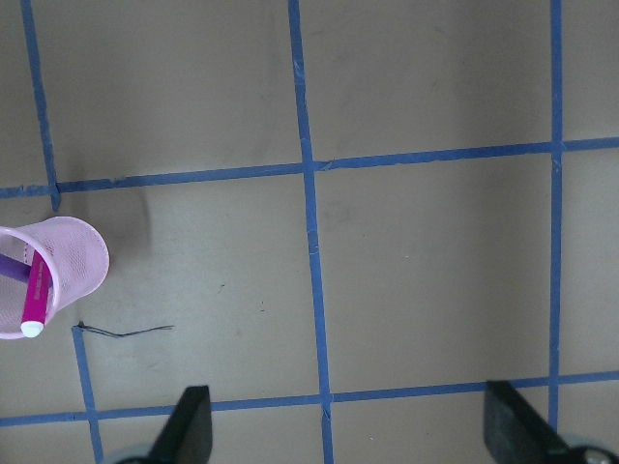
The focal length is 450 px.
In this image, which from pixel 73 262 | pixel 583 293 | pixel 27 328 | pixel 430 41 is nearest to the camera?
pixel 27 328

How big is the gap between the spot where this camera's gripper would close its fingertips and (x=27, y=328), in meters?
0.285

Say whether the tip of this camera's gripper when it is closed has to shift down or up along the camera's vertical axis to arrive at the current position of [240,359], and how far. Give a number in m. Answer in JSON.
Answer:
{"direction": "down", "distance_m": 0.073}

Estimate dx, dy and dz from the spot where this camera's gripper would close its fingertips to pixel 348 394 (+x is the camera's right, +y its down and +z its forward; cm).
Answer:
(2.7, 11.2, 31.0)

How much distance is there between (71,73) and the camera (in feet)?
1.367

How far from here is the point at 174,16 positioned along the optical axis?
0.409 metres

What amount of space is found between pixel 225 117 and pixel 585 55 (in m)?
0.339

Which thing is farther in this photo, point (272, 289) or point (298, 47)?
point (272, 289)

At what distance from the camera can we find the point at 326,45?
0.413 m

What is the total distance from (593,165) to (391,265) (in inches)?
8.49

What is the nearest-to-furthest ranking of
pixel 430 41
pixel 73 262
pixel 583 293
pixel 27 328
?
1. pixel 27 328
2. pixel 73 262
3. pixel 430 41
4. pixel 583 293

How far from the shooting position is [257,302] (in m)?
0.453

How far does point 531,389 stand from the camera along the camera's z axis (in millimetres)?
469

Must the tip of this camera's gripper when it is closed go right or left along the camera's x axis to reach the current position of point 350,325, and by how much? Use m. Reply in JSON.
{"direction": "right", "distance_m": 0.028}

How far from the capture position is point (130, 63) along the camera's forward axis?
0.415m

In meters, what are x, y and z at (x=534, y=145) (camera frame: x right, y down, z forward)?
(0.212, -0.083, 0.428)

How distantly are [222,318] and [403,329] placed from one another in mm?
184

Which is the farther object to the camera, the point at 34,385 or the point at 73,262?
the point at 34,385

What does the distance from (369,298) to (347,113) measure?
0.182 m

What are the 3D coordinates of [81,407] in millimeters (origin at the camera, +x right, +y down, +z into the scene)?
(-242, 185, 472)

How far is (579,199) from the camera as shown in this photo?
0.436 meters

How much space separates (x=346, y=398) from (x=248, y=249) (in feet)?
0.615

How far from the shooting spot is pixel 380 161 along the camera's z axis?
0.430 meters

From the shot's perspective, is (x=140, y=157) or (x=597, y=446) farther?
(x=597, y=446)

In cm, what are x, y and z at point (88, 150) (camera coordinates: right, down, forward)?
(-21.3, -7.8, 42.8)

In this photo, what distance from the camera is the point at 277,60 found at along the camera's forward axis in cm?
41.5

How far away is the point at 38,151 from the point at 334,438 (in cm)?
41.4
